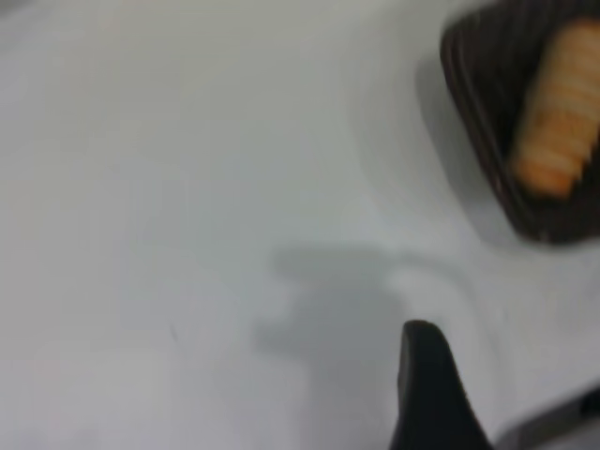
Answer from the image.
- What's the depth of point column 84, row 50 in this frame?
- About 55.3 centimetres
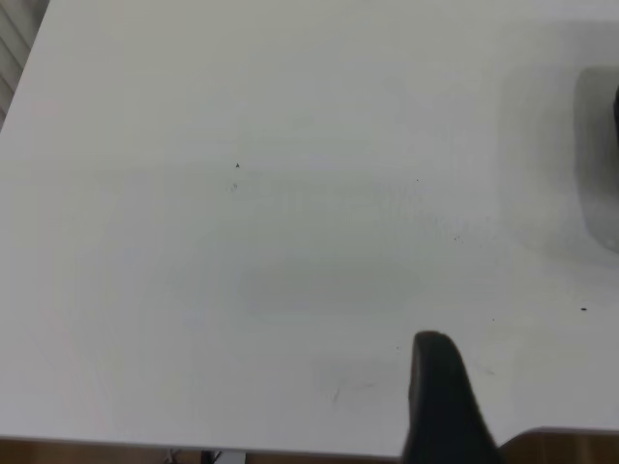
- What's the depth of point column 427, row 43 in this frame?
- About 57.1 centimetres
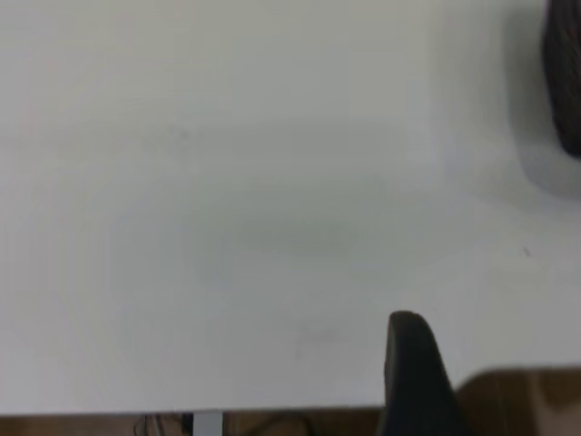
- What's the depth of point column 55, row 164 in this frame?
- About 47.5 centimetres
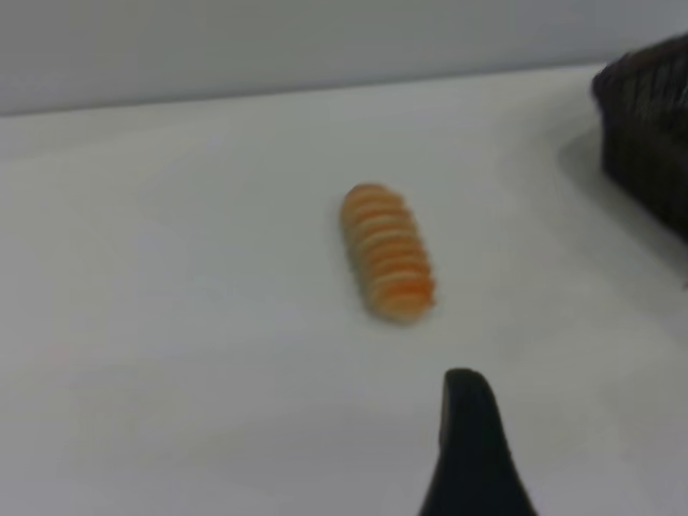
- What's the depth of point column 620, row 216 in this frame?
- About 64.6 centimetres
